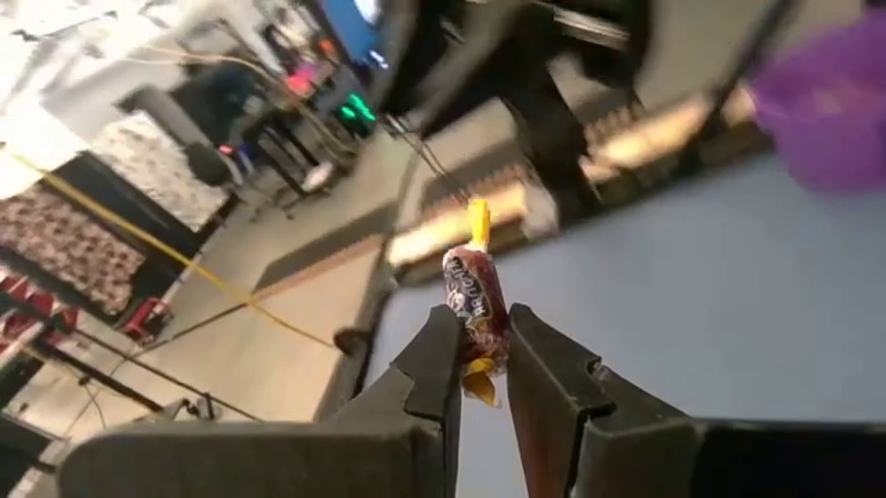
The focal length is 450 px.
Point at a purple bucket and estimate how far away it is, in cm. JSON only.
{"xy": [820, 90], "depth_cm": 44.8}
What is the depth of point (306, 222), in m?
4.530
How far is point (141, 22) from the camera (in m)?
4.584
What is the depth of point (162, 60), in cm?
469.5
